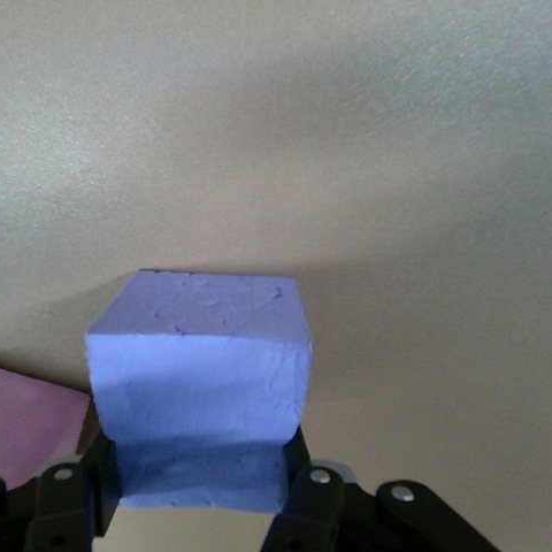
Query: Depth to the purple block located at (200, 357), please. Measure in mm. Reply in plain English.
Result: The camera is 121mm from the purple block located at (200, 357).
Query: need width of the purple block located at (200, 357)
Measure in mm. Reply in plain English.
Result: Close to 60mm.
